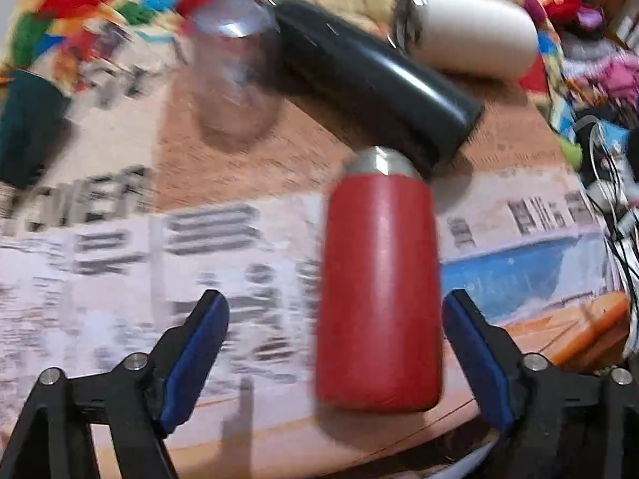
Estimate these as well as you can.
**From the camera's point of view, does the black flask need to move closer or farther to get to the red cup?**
Closer.

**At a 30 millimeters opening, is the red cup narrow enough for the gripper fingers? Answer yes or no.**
No.

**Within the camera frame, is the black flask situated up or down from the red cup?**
Up.

